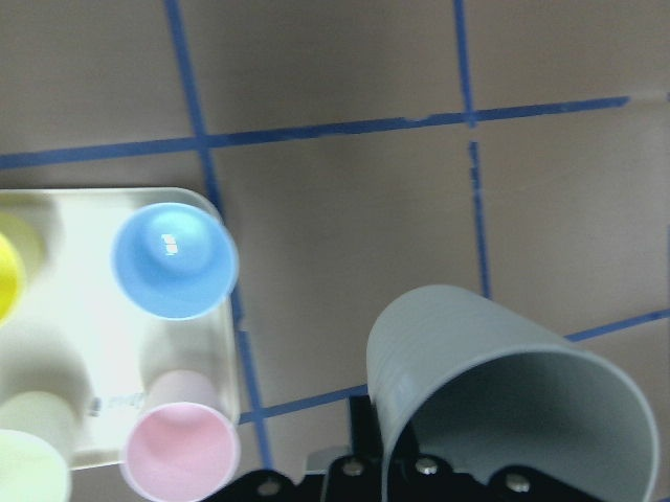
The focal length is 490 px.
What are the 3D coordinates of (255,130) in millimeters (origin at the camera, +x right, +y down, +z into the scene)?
(-65, -98, 387)

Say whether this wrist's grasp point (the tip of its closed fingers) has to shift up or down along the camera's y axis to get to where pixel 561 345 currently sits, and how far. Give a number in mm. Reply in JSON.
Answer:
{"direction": "up", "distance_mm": 31}

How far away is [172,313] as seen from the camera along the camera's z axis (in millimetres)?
346

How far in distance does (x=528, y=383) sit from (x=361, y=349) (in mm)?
282

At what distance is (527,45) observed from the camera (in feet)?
1.488

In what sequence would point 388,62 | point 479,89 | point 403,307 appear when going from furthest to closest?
point 479,89 → point 388,62 → point 403,307

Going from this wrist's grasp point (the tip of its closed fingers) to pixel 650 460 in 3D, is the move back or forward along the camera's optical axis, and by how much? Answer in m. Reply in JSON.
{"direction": "back", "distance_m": 0.023}

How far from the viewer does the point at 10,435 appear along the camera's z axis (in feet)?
1.023

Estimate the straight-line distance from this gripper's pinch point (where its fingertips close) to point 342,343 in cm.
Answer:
29.1

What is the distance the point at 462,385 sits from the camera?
0.689ft

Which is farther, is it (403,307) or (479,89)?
(479,89)

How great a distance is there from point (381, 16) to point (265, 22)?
0.098 m

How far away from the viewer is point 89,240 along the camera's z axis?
0.356 metres

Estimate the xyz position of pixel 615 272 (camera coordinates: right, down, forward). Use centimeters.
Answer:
(31.2, 2.2, 54.6)

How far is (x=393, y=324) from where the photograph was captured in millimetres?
176

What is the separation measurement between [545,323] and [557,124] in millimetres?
209

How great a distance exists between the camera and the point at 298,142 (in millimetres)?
401

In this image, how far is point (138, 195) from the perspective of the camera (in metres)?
0.358

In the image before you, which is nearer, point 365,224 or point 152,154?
point 152,154

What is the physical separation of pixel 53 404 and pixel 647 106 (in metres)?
0.626

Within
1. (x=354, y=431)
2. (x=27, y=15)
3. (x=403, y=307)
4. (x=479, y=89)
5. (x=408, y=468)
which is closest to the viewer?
(x=408, y=468)

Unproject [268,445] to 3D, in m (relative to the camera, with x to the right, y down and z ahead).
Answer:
(-0.064, 0.176, 0.445)

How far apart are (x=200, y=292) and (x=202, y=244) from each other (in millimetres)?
37

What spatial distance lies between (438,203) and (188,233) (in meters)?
0.226

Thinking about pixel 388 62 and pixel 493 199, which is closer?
pixel 388 62

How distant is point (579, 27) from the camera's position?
1.539 feet

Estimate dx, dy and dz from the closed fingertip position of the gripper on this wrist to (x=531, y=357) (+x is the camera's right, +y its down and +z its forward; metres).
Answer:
(0.060, -0.018, 0.022)
